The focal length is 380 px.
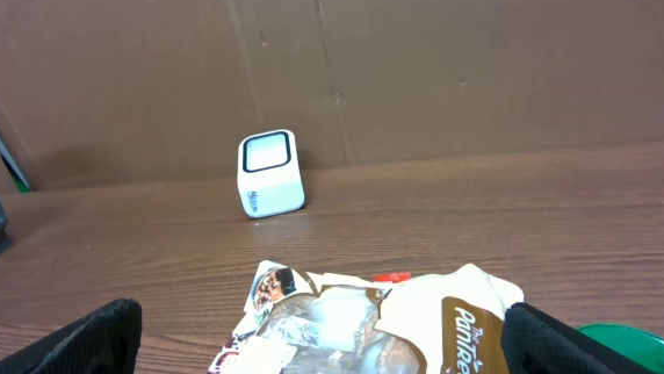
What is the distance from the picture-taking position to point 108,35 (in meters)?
0.659

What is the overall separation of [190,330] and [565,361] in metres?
0.360

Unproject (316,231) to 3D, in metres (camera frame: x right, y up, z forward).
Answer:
(-0.020, -0.057, 0.482)

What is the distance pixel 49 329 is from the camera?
40.6cm

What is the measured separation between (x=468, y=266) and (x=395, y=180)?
29.3cm

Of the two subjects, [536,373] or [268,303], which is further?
[268,303]

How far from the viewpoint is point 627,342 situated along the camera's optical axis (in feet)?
0.603

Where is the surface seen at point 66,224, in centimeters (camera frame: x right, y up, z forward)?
(-47.8, -6.8, 66.3)

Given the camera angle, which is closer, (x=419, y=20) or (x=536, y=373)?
(x=536, y=373)

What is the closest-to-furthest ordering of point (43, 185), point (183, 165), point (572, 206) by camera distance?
point (572, 206), point (183, 165), point (43, 185)

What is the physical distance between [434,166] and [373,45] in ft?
0.668

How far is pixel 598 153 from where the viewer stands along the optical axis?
0.520 metres

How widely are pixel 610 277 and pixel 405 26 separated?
39.0cm

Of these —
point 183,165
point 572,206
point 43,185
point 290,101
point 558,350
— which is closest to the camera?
point 558,350

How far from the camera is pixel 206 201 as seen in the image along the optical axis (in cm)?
63.3

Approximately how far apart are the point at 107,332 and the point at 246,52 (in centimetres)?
59.1

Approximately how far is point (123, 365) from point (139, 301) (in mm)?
383

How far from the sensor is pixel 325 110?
62.0 centimetres

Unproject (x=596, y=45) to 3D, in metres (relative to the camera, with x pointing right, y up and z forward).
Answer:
(0.339, 0.181, 0.484)

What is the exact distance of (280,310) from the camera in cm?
29.7

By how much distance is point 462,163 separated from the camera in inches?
22.67

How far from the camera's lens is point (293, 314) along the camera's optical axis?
290mm
